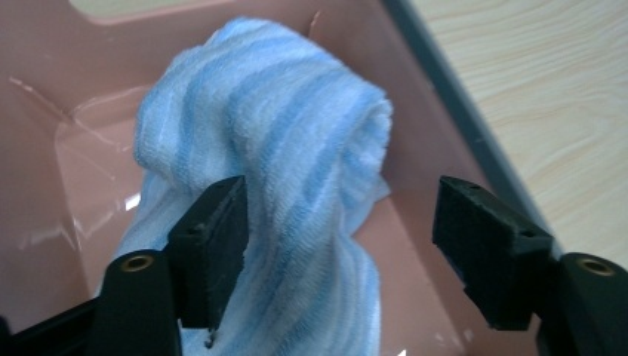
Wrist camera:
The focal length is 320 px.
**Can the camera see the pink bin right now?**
Yes

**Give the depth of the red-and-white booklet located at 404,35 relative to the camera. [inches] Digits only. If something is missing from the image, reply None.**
None

